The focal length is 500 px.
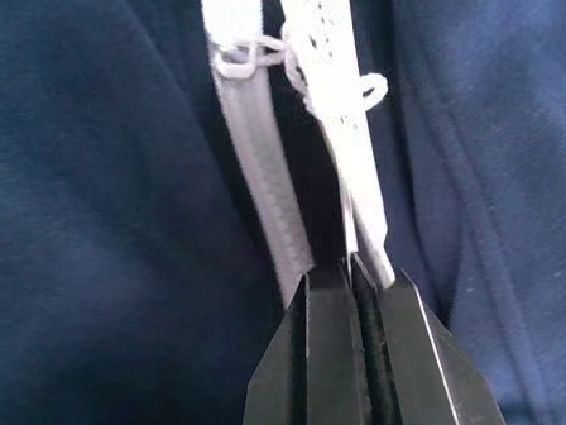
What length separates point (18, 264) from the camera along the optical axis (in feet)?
0.28

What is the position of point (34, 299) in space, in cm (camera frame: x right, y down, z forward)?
(-4.1, 1.4, 8.4)

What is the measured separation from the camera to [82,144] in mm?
93

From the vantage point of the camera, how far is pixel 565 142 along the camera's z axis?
0.331ft

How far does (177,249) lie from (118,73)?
35 mm

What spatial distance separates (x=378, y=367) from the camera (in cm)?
6.6

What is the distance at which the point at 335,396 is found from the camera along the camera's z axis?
6.0 cm

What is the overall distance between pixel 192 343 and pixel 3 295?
33 mm

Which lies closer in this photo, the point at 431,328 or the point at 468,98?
the point at 431,328

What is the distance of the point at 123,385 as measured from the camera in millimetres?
88

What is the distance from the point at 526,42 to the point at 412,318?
71 mm

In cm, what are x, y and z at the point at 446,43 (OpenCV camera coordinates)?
(3.4, -3.5, 10.1)

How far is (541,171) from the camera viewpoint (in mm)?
101

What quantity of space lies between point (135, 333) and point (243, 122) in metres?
0.04

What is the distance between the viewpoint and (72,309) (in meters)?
0.09

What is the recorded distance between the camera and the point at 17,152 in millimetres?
88

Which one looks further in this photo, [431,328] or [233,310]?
[233,310]

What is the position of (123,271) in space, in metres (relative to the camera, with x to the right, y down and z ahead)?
(-0.029, 0.011, 0.091)

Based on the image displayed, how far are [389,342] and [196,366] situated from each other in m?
0.04
